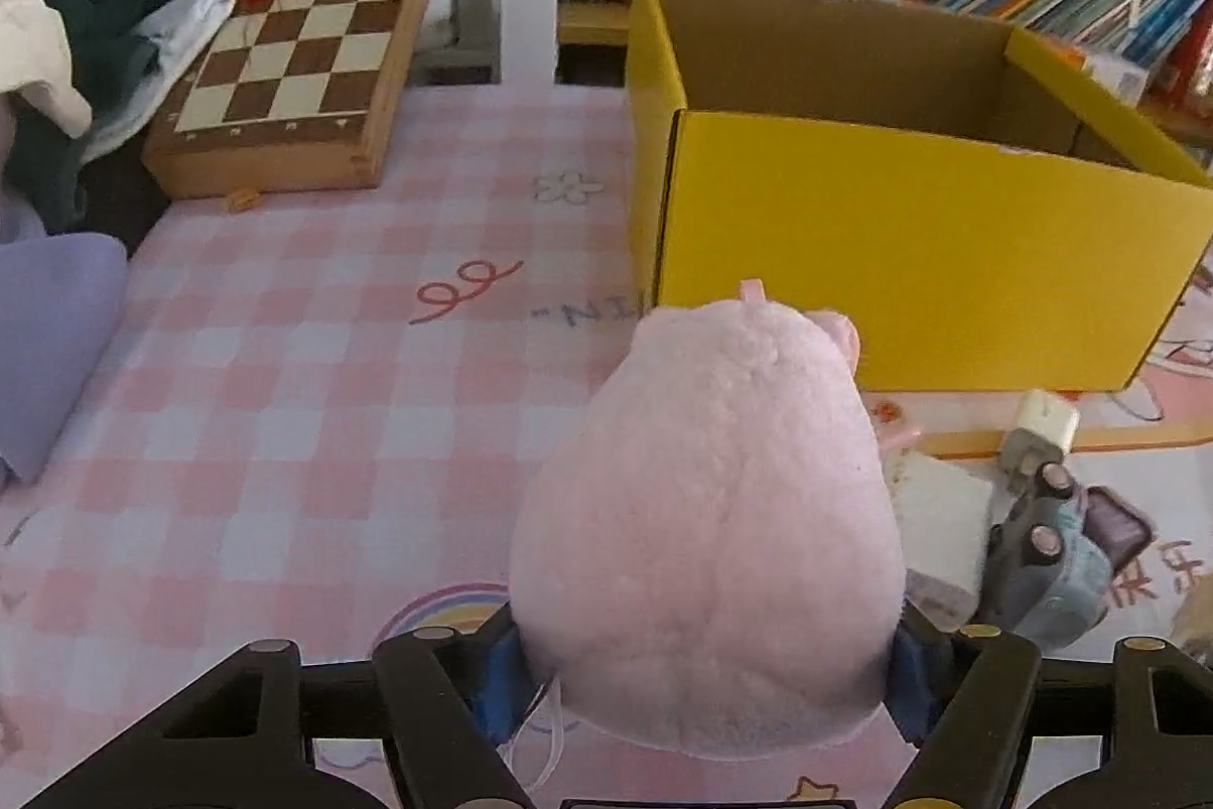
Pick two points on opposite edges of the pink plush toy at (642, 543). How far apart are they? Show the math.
Real size ≈ 6.3 cm
Edges: (509, 572), (888, 491)
Size in pixels = sqrt((888 - 509)^2 + (572 - 491)^2) = 388 px
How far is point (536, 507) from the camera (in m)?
0.120
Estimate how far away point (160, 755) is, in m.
0.059
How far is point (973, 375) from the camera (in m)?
0.312
